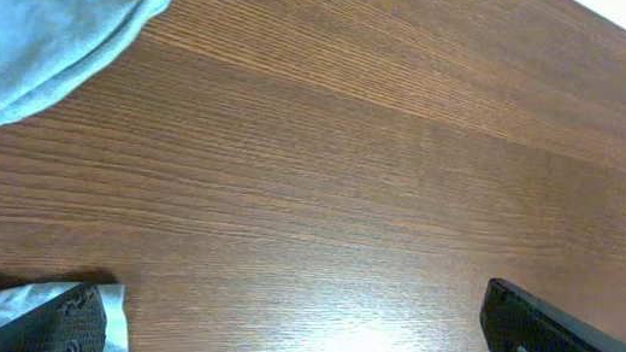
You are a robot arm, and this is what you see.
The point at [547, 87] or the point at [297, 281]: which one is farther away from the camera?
The point at [547, 87].

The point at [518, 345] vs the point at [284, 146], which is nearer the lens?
The point at [518, 345].

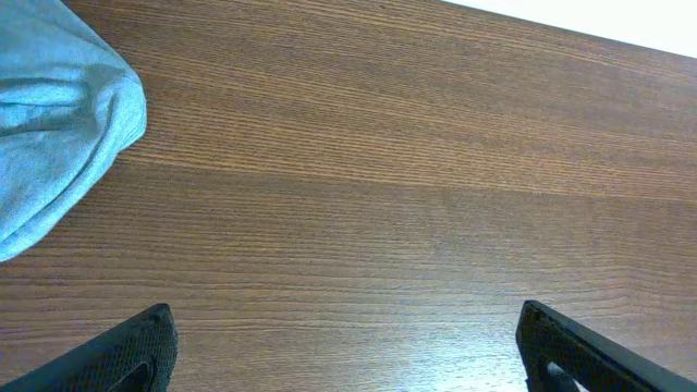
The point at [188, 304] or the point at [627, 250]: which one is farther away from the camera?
The point at [627, 250].

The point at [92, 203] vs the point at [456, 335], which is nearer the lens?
The point at [92, 203].

